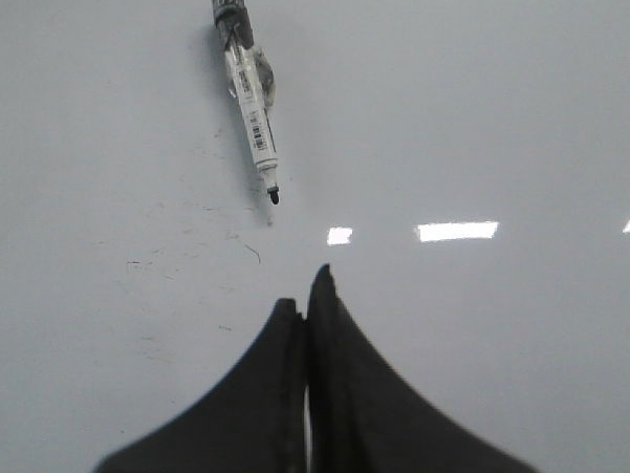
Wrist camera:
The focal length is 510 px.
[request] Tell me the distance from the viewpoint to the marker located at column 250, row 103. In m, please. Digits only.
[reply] 0.307
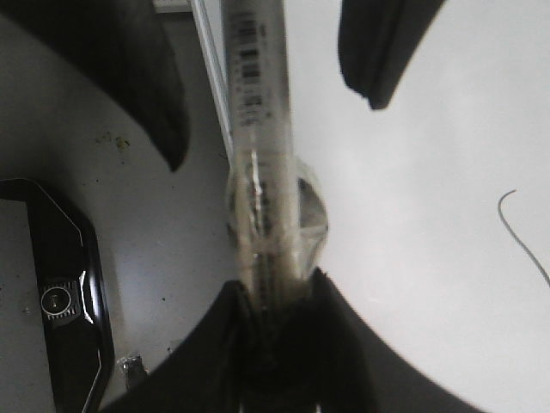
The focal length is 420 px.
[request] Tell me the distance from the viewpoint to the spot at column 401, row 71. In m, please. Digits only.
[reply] 0.094
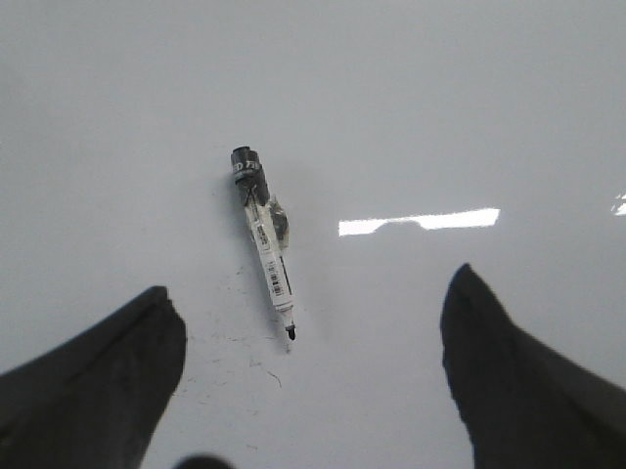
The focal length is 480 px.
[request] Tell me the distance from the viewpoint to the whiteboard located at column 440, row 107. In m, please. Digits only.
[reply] 0.368
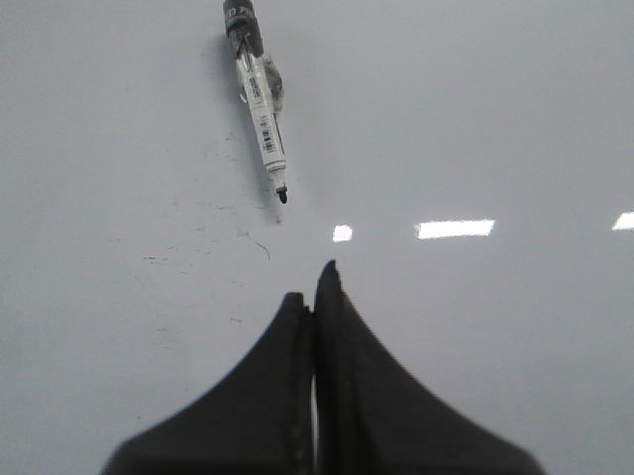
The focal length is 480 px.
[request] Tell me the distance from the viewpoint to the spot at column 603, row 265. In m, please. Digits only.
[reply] 0.327
